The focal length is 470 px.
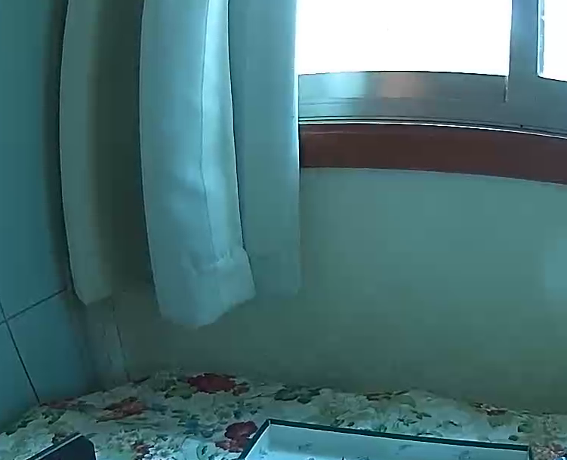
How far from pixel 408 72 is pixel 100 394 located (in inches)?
30.81

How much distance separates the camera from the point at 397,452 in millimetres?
488

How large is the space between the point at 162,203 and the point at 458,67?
538 mm

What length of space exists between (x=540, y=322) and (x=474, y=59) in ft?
1.549

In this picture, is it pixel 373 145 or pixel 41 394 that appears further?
pixel 41 394

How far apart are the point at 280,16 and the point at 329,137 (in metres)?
0.207

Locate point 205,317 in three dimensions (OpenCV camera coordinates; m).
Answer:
(-0.106, 0.112, 0.610)

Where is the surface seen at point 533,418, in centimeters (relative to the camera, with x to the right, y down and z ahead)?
(36.0, 26.9, 56.0)

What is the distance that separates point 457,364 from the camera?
0.692 m

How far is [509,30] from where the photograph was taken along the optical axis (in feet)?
2.204

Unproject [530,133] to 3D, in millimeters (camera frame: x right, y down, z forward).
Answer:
(342, -158, 596)

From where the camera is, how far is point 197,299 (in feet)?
1.991

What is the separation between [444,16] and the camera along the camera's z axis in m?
0.740

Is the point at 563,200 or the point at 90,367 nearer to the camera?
the point at 563,200

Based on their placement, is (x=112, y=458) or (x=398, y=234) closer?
(x=112, y=458)

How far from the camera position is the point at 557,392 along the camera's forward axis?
2.067ft

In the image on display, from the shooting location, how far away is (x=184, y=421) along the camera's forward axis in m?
0.653

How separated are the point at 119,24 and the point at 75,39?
7.8 centimetres

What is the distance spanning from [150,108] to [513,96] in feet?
1.836

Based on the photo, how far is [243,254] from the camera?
653 mm

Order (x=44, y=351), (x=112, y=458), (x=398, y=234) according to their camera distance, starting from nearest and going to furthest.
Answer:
(x=112, y=458) < (x=398, y=234) < (x=44, y=351)

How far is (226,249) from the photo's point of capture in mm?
627

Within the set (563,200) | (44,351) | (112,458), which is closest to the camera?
(112,458)
